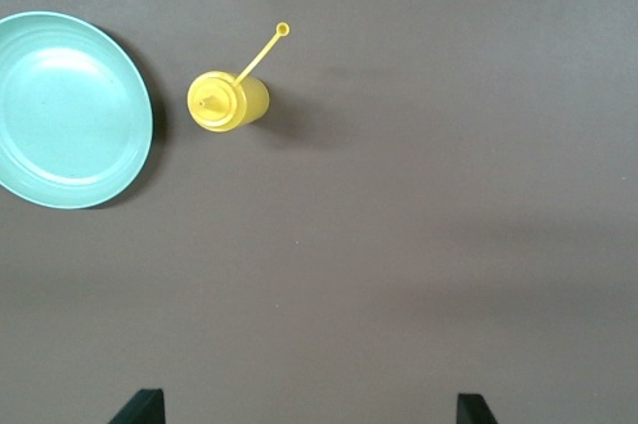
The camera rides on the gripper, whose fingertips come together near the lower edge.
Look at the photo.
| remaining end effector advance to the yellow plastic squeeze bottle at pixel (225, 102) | 24 centimeters. |
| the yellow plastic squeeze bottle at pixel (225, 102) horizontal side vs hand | Left. |
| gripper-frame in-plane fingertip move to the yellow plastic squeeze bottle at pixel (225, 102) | 8 centimeters to the left, then 13 centimeters up. |
